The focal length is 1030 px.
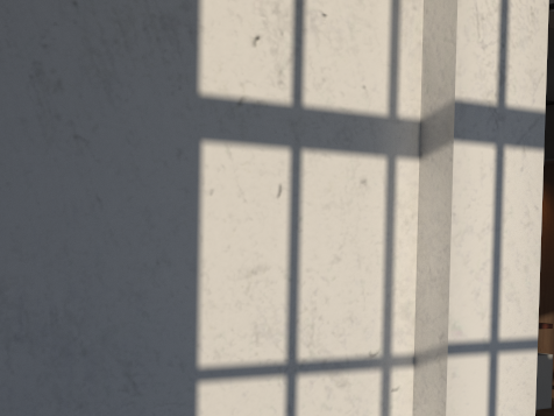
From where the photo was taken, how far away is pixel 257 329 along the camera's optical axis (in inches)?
109

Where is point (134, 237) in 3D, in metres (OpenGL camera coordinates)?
(-0.35, -0.07, -2.54)

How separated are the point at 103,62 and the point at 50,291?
0.57 meters

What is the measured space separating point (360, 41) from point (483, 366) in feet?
3.38

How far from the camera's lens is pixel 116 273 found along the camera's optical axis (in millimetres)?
2513

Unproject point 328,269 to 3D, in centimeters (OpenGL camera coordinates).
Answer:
(15, -18, -293)

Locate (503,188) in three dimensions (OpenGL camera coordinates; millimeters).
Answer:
(680, 56, -3176)

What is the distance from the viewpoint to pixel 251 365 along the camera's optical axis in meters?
2.76

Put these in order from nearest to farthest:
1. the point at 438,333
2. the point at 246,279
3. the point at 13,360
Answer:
the point at 13,360, the point at 246,279, the point at 438,333

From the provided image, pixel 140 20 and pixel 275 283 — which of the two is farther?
pixel 275 283

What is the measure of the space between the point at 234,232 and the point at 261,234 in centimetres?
9

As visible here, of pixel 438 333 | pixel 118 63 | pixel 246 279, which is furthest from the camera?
pixel 438 333

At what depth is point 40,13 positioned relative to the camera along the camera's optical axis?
7.90ft

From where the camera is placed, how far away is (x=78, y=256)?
2.45m

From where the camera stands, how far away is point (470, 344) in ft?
10.1

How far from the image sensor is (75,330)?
2439 mm

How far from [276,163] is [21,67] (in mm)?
764

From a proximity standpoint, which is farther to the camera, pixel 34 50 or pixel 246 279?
pixel 246 279

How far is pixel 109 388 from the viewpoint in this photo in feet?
8.18

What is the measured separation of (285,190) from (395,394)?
729 millimetres

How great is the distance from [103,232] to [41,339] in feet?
0.99

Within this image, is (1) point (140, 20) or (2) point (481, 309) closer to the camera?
(1) point (140, 20)

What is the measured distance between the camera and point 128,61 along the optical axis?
2.55 meters
